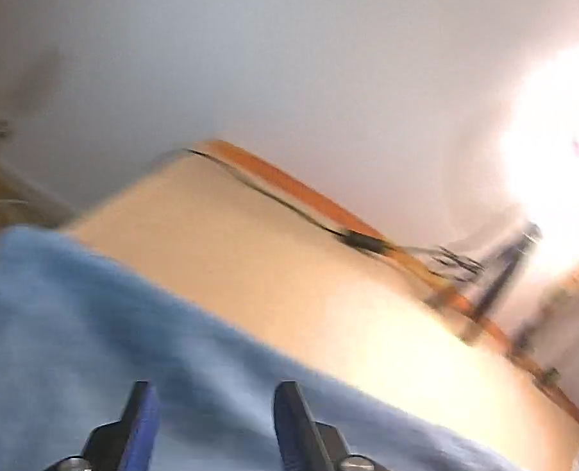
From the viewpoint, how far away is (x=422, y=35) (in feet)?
1.640

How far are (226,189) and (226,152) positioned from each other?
0.414ft

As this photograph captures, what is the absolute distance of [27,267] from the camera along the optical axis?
217 millimetres

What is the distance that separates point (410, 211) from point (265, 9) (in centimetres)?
38.1

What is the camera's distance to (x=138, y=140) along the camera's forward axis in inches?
25.41

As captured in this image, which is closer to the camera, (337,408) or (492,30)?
(337,408)

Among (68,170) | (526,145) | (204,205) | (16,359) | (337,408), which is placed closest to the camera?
(16,359)

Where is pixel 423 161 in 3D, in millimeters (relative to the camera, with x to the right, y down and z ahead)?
(211, -118, 588)

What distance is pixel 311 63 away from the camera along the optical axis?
549mm

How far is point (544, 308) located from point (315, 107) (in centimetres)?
55.6

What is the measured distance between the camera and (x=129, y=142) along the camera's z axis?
2.126ft

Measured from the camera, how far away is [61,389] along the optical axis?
0.172 meters

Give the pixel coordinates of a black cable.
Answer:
(361, 240)

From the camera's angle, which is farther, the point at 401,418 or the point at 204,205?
the point at 204,205

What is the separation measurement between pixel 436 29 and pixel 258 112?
0.307m

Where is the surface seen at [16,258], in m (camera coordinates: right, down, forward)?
(-0.181, 0.011, 0.220)

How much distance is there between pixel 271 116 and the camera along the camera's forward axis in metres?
0.595

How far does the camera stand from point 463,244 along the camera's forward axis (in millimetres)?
630

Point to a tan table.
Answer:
(288, 275)
